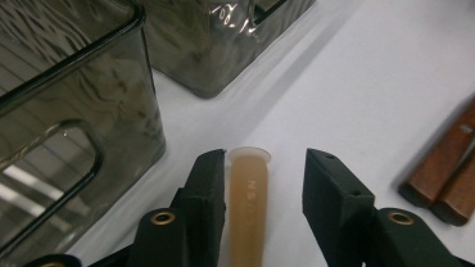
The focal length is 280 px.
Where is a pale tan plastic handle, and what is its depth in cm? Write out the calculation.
Position in the image: (250, 158)
Edge pixels: (231, 227), (264, 228)
Size in the image = sqrt((264 - 231)**2 + (228 - 227)**2) = 33 px
Physical size ~ 1.5 cm
Depth = focal length * physical size / size in the image = 280 * 1.5 / 33 = 12.7 cm
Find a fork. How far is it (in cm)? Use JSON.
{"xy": [420, 189], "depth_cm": 13.7}
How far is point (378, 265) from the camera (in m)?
0.07
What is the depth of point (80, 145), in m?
0.14
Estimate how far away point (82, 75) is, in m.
0.07
